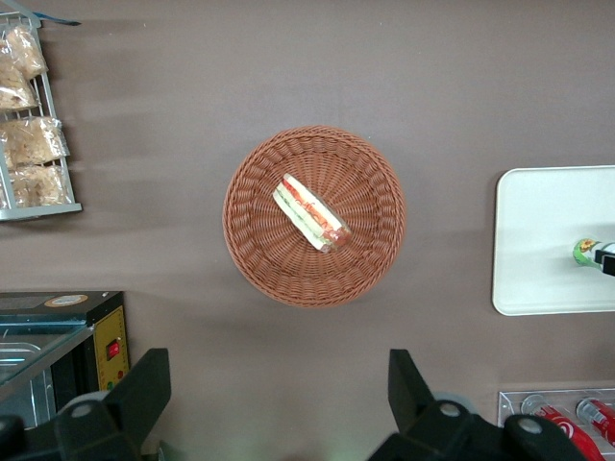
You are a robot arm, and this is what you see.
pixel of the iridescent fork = Not in the image.
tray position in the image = (543,241)
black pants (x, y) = Not in frame.
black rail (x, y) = Not visible.
